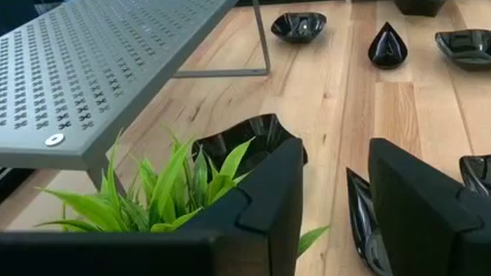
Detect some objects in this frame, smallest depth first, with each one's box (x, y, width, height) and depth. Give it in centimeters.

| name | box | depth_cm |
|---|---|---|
| black glossy bowl | [368, 22, 40, 47] | 49.6 |
| black glossy bowl | [271, 13, 56, 30] | 58.8 |

